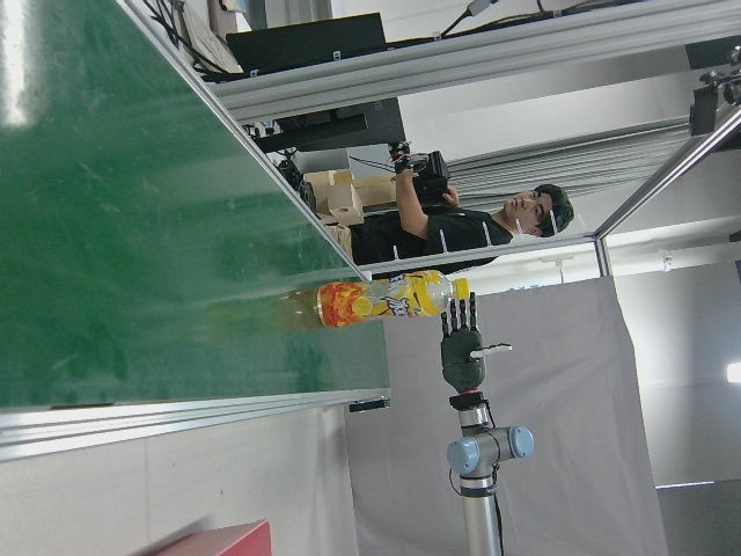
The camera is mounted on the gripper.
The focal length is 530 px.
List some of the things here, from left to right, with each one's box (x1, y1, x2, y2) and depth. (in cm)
- plastic drink bottle: [317, 270, 470, 327], 80.3 cm
- cardboard box: [327, 183, 365, 226], 198.1 cm
- gray curtain: [346, 278, 667, 556], 160.7 cm

